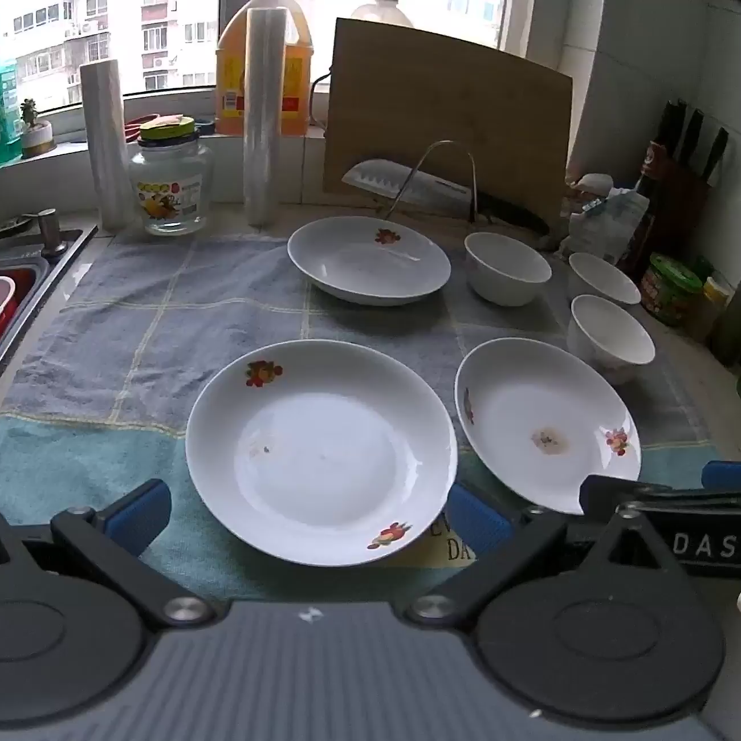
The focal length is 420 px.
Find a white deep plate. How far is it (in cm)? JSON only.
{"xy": [322, 451], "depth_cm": 29.8}
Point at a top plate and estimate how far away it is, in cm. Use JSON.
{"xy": [366, 261], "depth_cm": 48.9}
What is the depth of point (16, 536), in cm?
7.4
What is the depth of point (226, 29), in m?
0.437
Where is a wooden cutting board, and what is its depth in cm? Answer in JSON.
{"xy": [404, 88], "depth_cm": 44.3}
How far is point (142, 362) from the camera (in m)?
0.352
